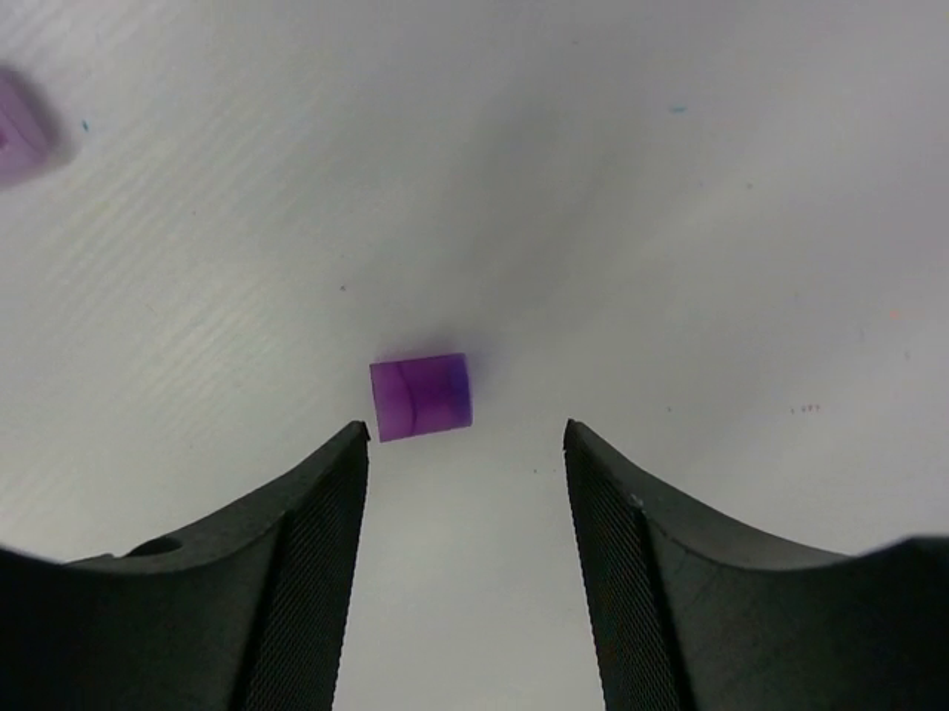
1. how wide is the stubby purple pen cap seen at [423, 393], more than 0.66 inches?
[1] Yes
[2] No
1
2. Estimate how far from the lens the stubby purple pen cap seen at [423, 393] is.
[1] 13.3 inches
[2] 7.2 inches
2
